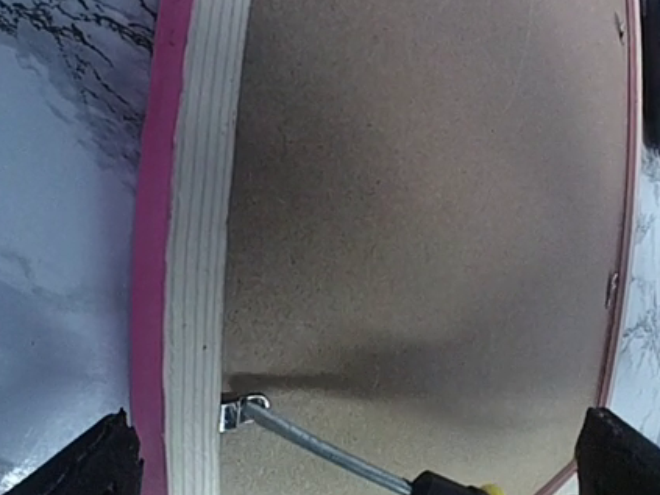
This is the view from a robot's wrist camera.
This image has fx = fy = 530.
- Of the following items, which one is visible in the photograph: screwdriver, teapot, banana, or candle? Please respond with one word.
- Screwdriver
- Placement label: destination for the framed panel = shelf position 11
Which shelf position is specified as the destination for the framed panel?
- The specified destination is shelf position 11.
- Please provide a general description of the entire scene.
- The photograph shows a brown panel bordered by a ribbed cream strip with a pink outer edge, resting on a white surface with dark marbled veining. A tool with a grey metal shaft and a dark handle extends over the panel, its tip meeting a small shiny metal fitting beside the cream strip. Dark gripper fingertips are visible at the lower left and lower right.
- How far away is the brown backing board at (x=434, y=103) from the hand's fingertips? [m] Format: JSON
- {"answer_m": 0.113}
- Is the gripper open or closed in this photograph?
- The gripper is open.
